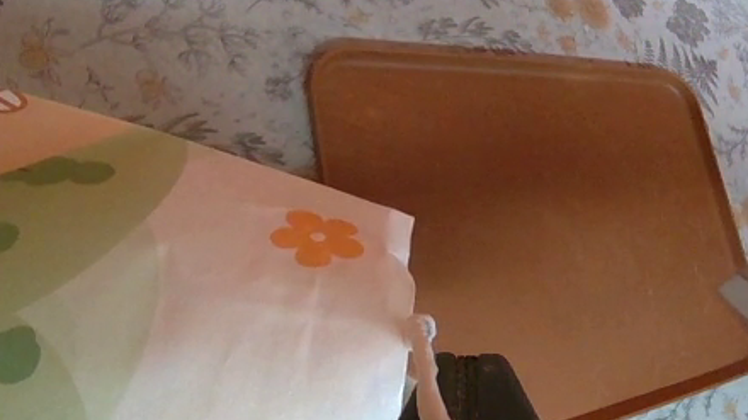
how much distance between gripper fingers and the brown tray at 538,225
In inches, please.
15.3 inches
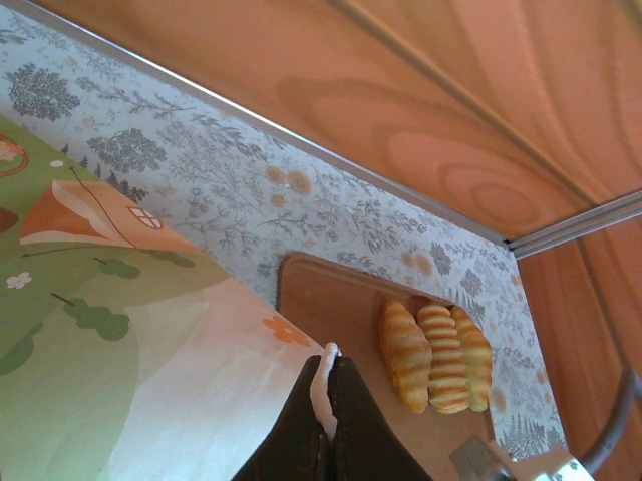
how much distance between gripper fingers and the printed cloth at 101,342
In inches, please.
7.6 inches
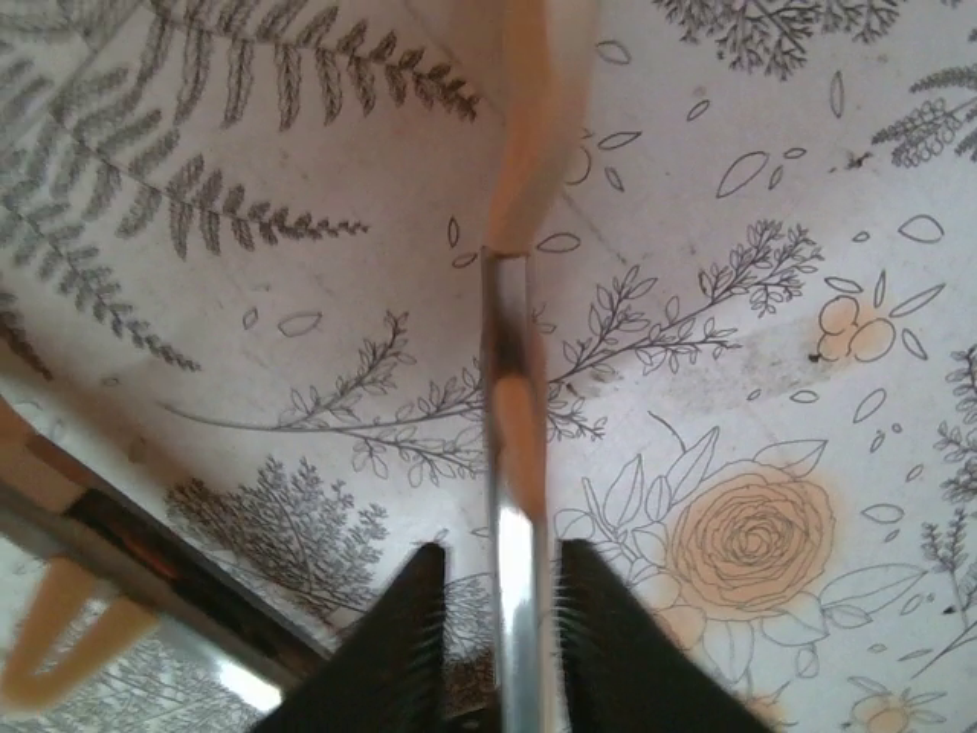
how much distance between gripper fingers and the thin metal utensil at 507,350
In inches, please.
1.6 inches
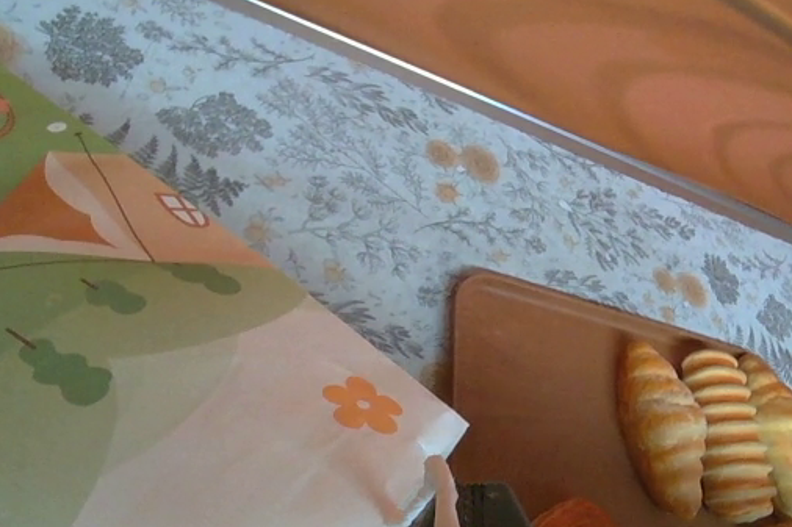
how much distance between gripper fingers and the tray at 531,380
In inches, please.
14.8 inches
